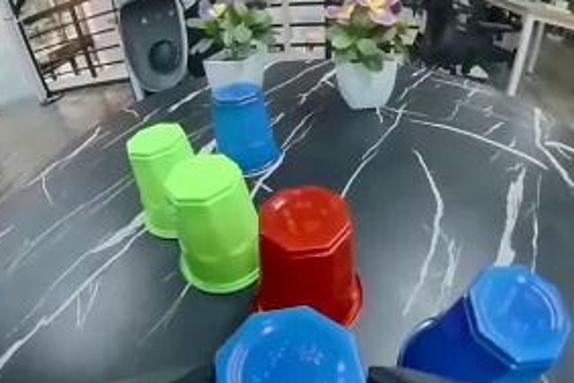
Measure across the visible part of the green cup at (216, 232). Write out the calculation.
Real size ≈ 9.4 cm
Endpoints: (201, 156), (229, 290)
Size in pixels = √((229 - 201)² + (290 - 156)²) = 137 px
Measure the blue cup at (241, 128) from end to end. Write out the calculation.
Real size ≈ 8.8 cm
Endpoints: (229, 87), (254, 173)
Size in pixels = √((254 - 229)² + (173 - 87)²) = 90 px
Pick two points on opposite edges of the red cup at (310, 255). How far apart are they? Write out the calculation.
Real size ≈ 4.7 cm
Endpoints: (259, 253), (353, 257)
Size in pixels = √((353 - 259)² + (257 - 253)²) = 94 px
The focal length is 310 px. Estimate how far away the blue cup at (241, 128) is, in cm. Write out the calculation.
Depth = focal length · real size / size in pixels = 310 · 8.8 / 90 = 30.3 cm
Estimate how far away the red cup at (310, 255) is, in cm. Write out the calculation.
Depth = focal length · real size / size in pixels = 310 · 4.7 / 94 = 15.5 cm
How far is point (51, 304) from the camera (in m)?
0.210
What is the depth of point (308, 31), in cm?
271.1
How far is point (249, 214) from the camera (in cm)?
20.0
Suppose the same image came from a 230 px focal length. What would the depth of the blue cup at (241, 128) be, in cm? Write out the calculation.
Depth = focal length · real size / size in pixels = 230 · 8.8 / 90 = 22.5 cm
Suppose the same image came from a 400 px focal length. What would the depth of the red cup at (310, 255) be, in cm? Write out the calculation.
Depth = focal length · real size / size in pixels = 400 · 4.7 / 94 = 20.0 cm
